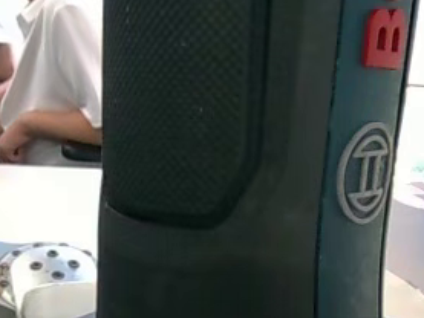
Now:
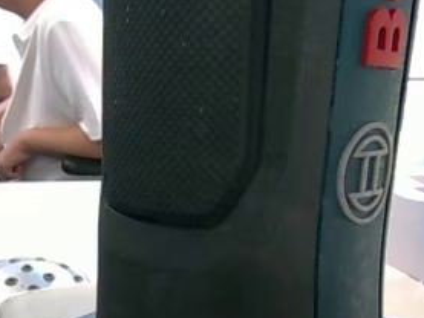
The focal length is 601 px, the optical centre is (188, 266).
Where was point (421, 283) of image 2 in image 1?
[420, 291]
